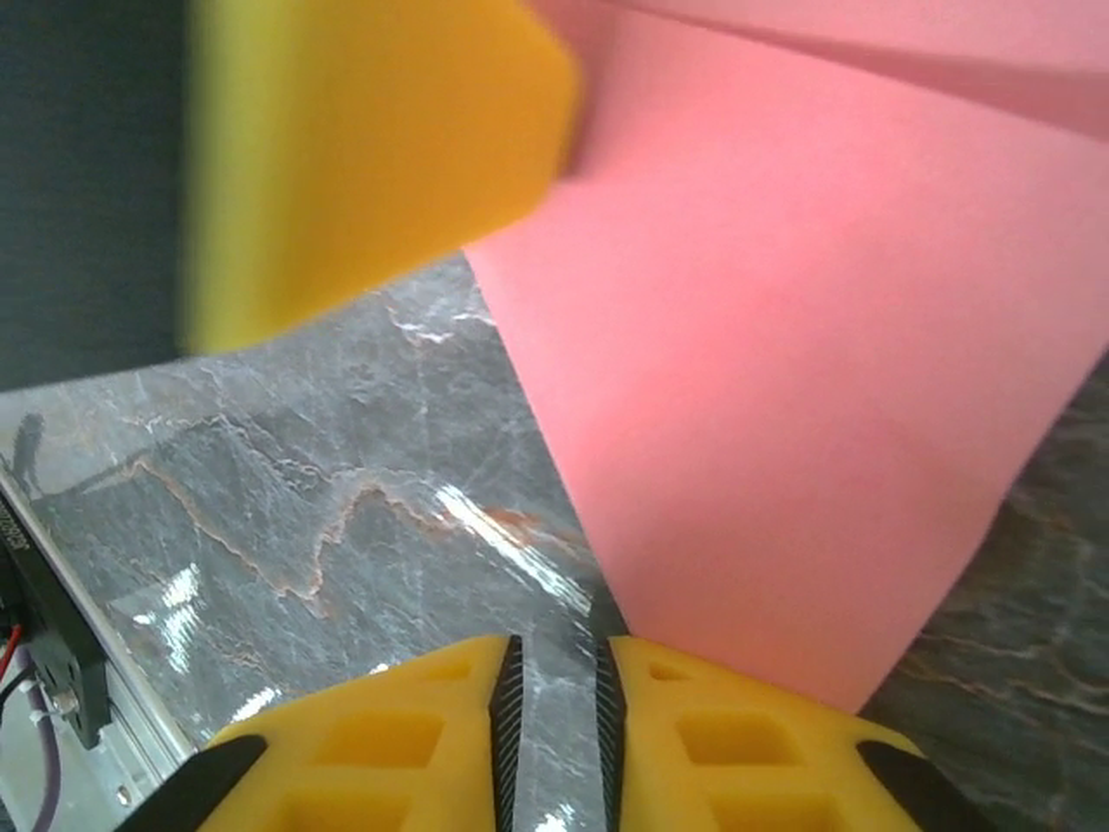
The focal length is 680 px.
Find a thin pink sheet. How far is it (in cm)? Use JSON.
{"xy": [803, 311], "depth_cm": 6.6}
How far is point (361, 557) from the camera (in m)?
0.130
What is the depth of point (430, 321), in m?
0.101
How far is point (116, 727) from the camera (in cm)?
30.8
